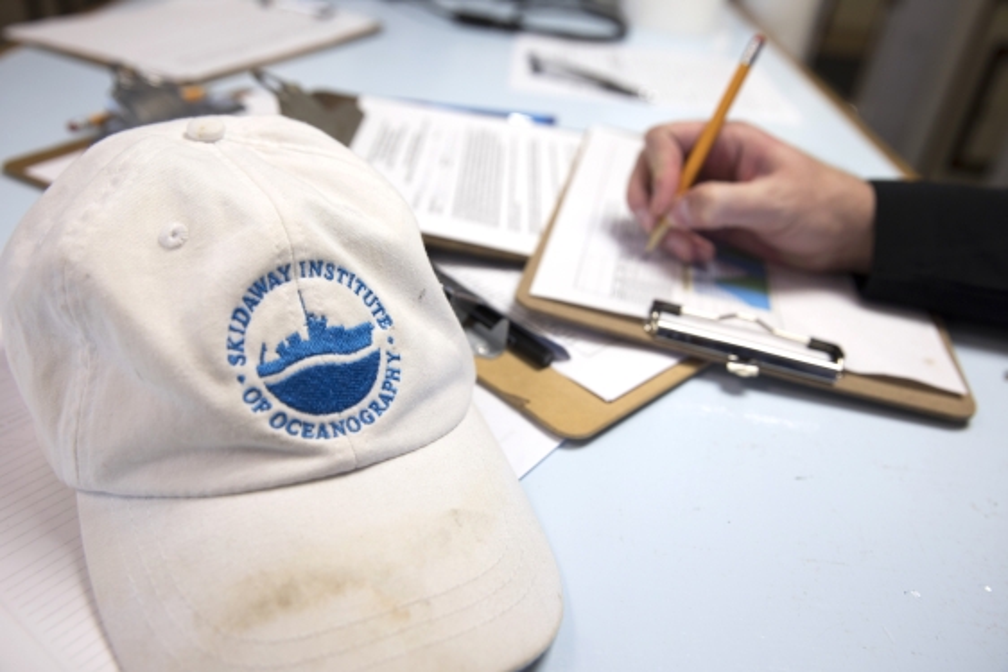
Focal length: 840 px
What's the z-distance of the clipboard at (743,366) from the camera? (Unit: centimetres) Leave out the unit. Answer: 39.8
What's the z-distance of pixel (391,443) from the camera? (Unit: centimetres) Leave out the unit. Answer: 30.5
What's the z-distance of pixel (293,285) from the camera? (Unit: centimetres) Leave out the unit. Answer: 29.6
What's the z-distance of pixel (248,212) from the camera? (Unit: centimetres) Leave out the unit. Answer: 29.3
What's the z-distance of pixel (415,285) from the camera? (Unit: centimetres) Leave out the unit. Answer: 32.4
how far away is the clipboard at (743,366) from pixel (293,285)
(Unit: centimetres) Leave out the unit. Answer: 21.7
